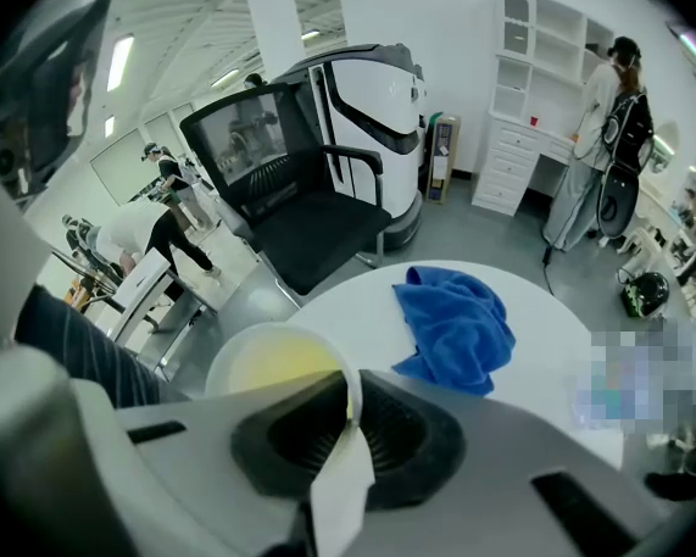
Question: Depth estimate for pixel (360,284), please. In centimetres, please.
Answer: 23.7 centimetres

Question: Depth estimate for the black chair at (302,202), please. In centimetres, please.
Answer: 81.6 centimetres

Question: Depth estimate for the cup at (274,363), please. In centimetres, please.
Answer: 11.4 centimetres

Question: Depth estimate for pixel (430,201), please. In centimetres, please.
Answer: 142.7 centimetres

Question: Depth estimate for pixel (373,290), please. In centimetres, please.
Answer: 22.8 centimetres

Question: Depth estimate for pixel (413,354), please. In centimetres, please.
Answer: 17.3 centimetres

